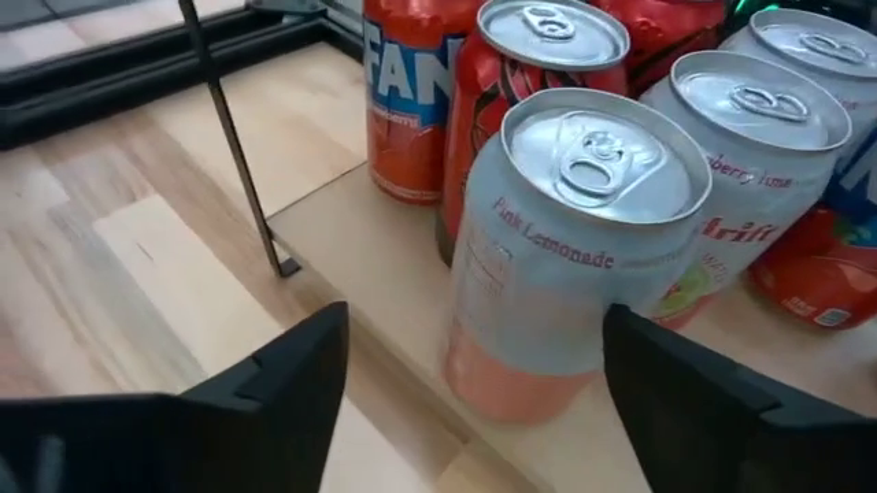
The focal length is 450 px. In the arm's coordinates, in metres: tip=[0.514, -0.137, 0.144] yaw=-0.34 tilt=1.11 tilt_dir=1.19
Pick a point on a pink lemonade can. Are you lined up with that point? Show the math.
Pink lemonade can: pixel (576, 260)
Where the gripper would land if it went straight down: (444, 485)
Offset right in the image ≈ 0.019 m
Offset up in the image ≈ 0.006 m
Image right, in the arm's axes = (cos(yaw), sin(yaw)) = (cos(-0.34), sin(-0.34)) = (0.943, -0.333)
Image up, in the arm's axes = (-sin(yaw), cos(yaw)) = (0.333, 0.943)
Move = offset right * image right + offset up * image up = 0.019 * (0.943, -0.333) + 0.006 * (0.333, 0.943) = (0.020, -0.001) m
Target = tip + move = (0.514, -0.137) + (0.020, -0.001) = (0.534, -0.138) m
Length of the move = sqrt(0.020^2 + (-0.001)^2) = 0.02002 m
Lined up (within 0.02 m)? 0.02002 >= 0.02, so no
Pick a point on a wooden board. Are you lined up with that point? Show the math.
Wooden board: pixel (348, 254)
Where the gripper would land if it went straight down: (444, 485)
Offset right in the image ≈ -0.053 m
Offset up in the image ≈ 0.097 m
Image right, in the arm's axes = (cos(yaw), sin(yaw)) = (cos(-0.34), sin(-0.34)) = (0.943, -0.333)
Image up, in the arm's axes = (-sin(yaw), cos(yaw)) = (0.333, 0.943)
Move = offset right * image right + offset up * image up = -0.053 * (0.943, -0.333) + 0.097 * (0.333, 0.943) = (-0.018, 0.109) m
Target = tip + move = (0.514, -0.137) + (-0.018, 0.109) = (0.496, -0.028) m
Length of the move = sqrt((-0.018)^2 + 0.109^2) = 0.110 m
Lined up (within 0.02 m)? 0.110 >= 0.02, so no
